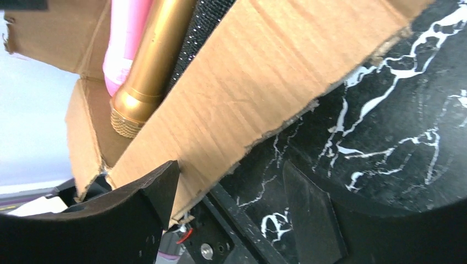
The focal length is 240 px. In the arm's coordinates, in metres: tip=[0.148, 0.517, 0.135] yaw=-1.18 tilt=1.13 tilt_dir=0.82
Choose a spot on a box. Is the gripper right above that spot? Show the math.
Box: at (284, 48)
Going straight down, the gripper lands at: (221, 162)
Offset right in the picture ≈ 0.055 m
Offset up in the picture ≈ 0.051 m
Picture right, in the arm's axes = (cos(yaw), sin(yaw)) = (cos(-1.18), sin(-1.18)) = (0.381, -0.925)
Picture up, in the arm's axes = (-sin(yaw), cos(yaw)) = (0.925, 0.381)
Move = offset right × picture right + offset up × picture up = 0.055 × (0.381, -0.925) + 0.051 × (0.925, 0.381) = (0.068, -0.031) m
Target = tip + move = (0.148, 0.517) + (0.068, -0.031) = (0.216, 0.486) m
Distance to move = √(0.068² + (-0.031)²) = 0.075 m
Lined up (within 0.02 m)? 0.075 ≥ 0.02, so no
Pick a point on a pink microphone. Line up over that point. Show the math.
Pink microphone: at (130, 10)
Going straight down, the gripper lands at: (221, 162)
Offset right in the picture ≈ -0.077 m
Offset up in the picture ≈ 0.121 m
Picture right, in the arm's axes = (cos(yaw), sin(yaw)) = (cos(-1.18), sin(-1.18)) = (0.381, -0.925)
Picture up, in the arm's axes = (-sin(yaw), cos(yaw)) = (0.925, 0.381)
Move = offset right × picture right + offset up × picture up = -0.077 × (0.381, -0.925) + 0.121 × (0.925, 0.381) = (0.083, 0.117) m
Target = tip + move = (0.148, 0.517) + (0.083, 0.117) = (0.231, 0.634) m
Distance to move = √(0.083² + 0.117²) = 0.143 m
Already lined up (within 0.02 m)? 0.143 ≥ 0.02, so no
